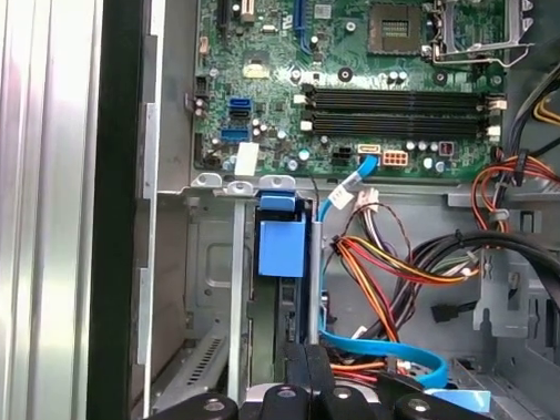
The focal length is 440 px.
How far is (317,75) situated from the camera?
34.9 cm

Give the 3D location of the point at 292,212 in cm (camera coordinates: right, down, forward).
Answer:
(0.6, 0.1, 21.4)

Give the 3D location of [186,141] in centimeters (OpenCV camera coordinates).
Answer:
(-7.4, -5.5, 34.9)

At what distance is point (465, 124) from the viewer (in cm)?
34.0

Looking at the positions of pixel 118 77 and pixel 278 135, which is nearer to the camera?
pixel 118 77

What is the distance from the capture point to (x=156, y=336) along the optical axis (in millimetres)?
284

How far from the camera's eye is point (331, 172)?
353 mm

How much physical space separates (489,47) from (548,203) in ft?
0.421

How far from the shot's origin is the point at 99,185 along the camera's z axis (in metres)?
0.199

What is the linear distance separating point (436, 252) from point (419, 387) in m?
0.168

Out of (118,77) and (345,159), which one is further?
(345,159)

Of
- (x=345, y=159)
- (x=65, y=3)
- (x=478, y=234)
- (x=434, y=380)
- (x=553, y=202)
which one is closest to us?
(x=434, y=380)

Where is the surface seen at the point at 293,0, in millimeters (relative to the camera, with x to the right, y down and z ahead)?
(11, -172, 351)

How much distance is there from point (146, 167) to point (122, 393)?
104 millimetres

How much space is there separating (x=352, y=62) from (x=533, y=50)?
13.4cm

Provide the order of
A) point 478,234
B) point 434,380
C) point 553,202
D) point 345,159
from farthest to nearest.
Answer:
point 345,159 → point 478,234 → point 553,202 → point 434,380

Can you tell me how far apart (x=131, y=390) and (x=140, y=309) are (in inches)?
1.45

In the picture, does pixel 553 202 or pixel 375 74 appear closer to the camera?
pixel 553 202

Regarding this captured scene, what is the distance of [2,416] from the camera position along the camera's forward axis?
1.272ft

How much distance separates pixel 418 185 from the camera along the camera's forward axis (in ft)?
1.173

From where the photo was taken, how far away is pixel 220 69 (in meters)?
0.354

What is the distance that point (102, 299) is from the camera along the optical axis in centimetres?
20.0

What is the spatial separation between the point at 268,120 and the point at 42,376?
0.977ft
